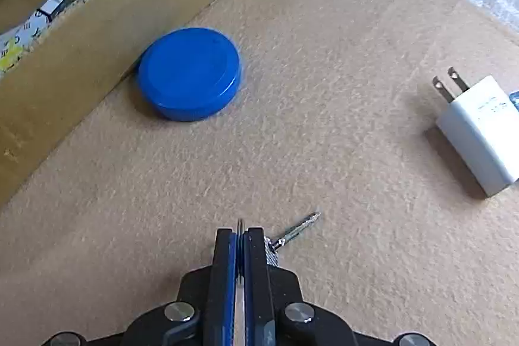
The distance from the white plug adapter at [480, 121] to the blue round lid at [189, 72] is 5 inches.
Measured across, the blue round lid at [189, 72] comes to 2 inches.
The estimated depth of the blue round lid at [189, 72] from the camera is 7 inches.
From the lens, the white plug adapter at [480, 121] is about 5 inches away.
